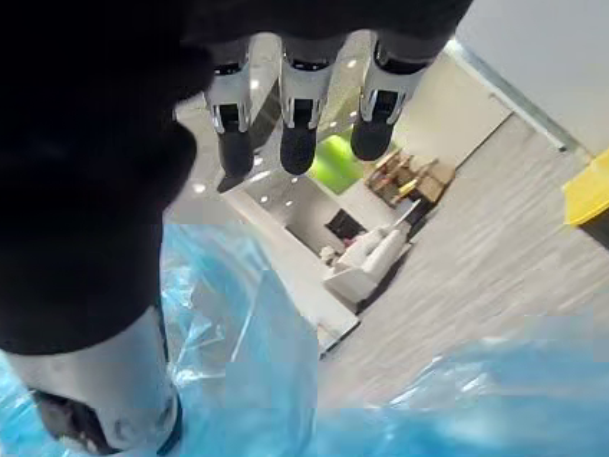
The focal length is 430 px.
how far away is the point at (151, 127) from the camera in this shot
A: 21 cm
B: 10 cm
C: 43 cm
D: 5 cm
D
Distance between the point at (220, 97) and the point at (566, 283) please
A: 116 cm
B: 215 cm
B
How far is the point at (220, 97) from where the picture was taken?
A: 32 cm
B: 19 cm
B
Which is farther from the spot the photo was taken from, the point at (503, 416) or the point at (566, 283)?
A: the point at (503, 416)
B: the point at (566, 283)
B
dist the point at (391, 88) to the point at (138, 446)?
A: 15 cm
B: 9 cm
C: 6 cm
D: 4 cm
A
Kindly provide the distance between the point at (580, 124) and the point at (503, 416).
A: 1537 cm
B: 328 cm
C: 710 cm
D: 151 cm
D
